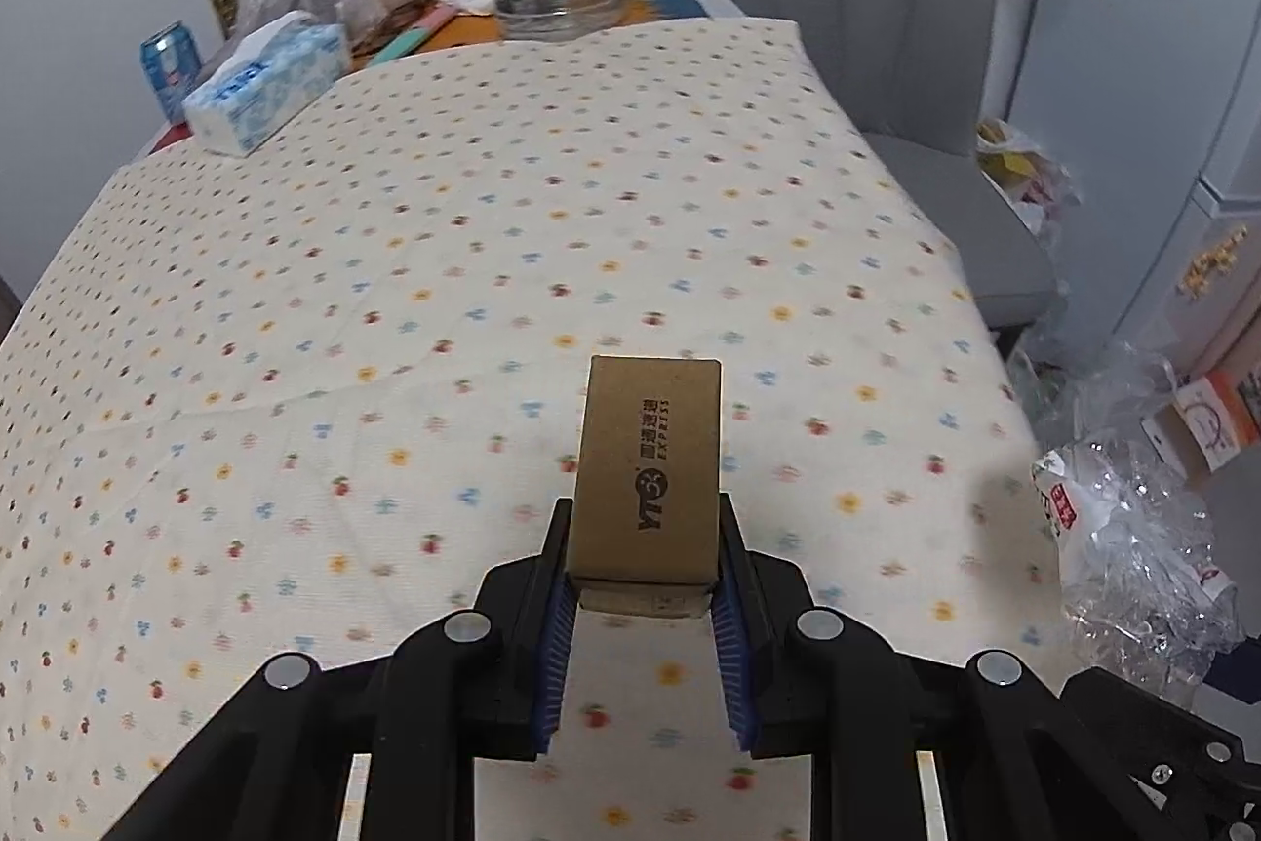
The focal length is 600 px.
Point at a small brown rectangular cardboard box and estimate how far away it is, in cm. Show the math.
Pixel: (647, 489)
Edges: (576, 484), (717, 489)
Size in the image = sqrt((717 - 576)**2 + (489 - 484)**2) = 141 px
True size ~ 2.5 cm
Depth = focal length * true size / size in the image = 600 * 2.5 / 141 = 10.6 cm
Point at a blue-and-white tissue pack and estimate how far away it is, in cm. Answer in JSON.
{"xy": [289, 61], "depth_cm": 39.0}
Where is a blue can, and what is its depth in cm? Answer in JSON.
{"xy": [170, 58], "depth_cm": 42.8}
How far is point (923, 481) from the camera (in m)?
0.195
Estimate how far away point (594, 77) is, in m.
0.401
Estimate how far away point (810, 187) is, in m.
0.304
